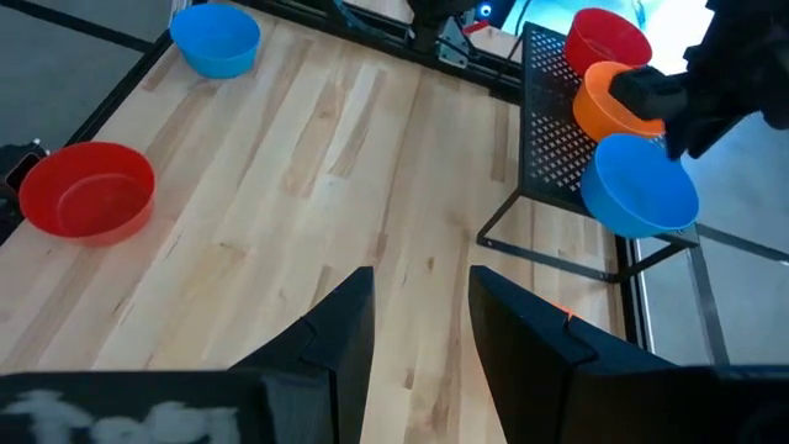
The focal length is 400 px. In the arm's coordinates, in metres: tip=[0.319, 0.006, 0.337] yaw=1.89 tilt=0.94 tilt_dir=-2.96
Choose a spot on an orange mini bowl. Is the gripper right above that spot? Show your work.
Orange mini bowl: pixel (604, 117)
Spot straight below the gripper: (338, 421)
Gap right in the picture ≈ 0.268 m
Gap up in the picture ≈ 0.300 m
Picture right, in the arm's axes = (cos(yaw), sin(yaw)) = (cos(1.89), sin(1.89)) = (-0.314, 0.949)
Picture up, in the arm's axes = (-sin(yaw), cos(yaw)) = (-0.949, -0.314)
Move = gap right · picture right + gap up · picture up = 0.268 · (-0.314, 0.949) + 0.300 · (-0.949, -0.314) = (-0.369, 0.160) m
New position = tip + move = (0.319, 0.006) + (-0.369, 0.160) = (-0.050, 0.166) m
Distance to move = √((-0.369)² + 0.160²) = 0.402 m
Lined up (within 0.02 m)? 0.402 ≥ 0.02, so no
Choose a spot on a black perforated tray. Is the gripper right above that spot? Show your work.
Black perforated tray: pixel (557, 147)
Spot straight below the gripper: (338, 421)
Gap right in the picture ≈ 0.227 m
Gap up in the picture ≈ 0.283 m
Picture right, in the arm's axes = (cos(yaw), sin(yaw)) = (cos(1.89), sin(1.89)) = (-0.314, 0.949)
Picture up, in the arm's axes = (-sin(yaw), cos(yaw)) = (-0.949, -0.314)
Move = gap right · picture right + gap up · picture up = 0.227 · (-0.314, 0.949) + 0.283 · (-0.949, -0.314) = (-0.340, 0.127) m
New position = tip + move = (0.319, 0.006) + (-0.340, 0.127) = (-0.021, 0.133) m
Distance to move = √((-0.340)² + 0.127²) = 0.363 m
Lined up (within 0.02 m)? 0.363 ≥ 0.02, so no
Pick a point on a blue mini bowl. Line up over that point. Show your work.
Blue mini bowl: pixel (639, 195)
Spot straight below the gripper: (338, 421)
Gap right in the picture ≈ 0.308 m
Gap up in the picture ≈ 0.219 m
Picture right, in the arm's axes = (cos(yaw), sin(yaw)) = (cos(1.89), sin(1.89)) = (-0.314, 0.949)
Picture up, in the arm's axes = (-sin(yaw), cos(yaw)) = (-0.949, -0.314)
Move = gap right · picture right + gap up · picture up = 0.308 · (-0.314, 0.949) + 0.219 · (-0.949, -0.314) = (-0.305, 0.224) m
New position = tip + move = (0.319, 0.006) + (-0.305, 0.224) = (0.014, 0.230) m
Distance to move = √((-0.305)² + 0.224²) = 0.378 m
Already lined up (within 0.02 m)? 0.378 ≥ 0.02, so no
